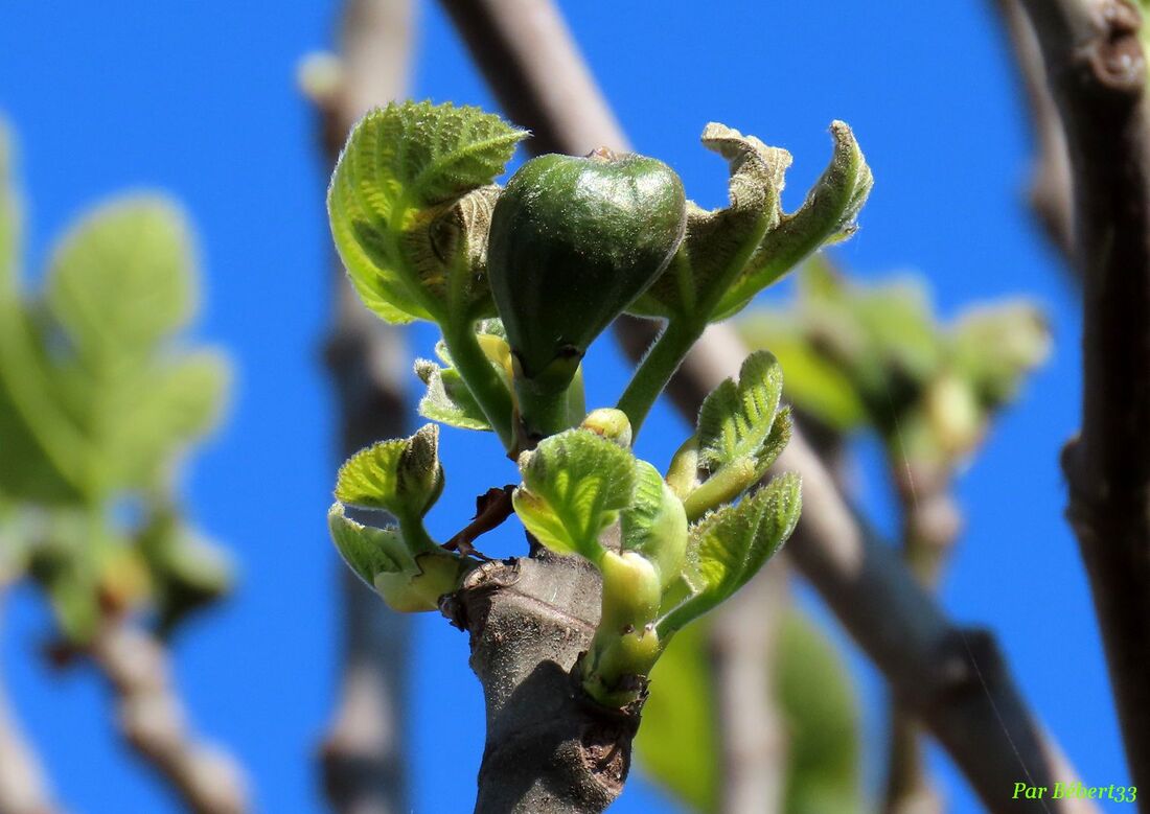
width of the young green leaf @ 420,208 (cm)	2.9
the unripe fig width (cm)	2.9
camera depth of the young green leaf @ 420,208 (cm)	31.3
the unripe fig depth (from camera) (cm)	30.0
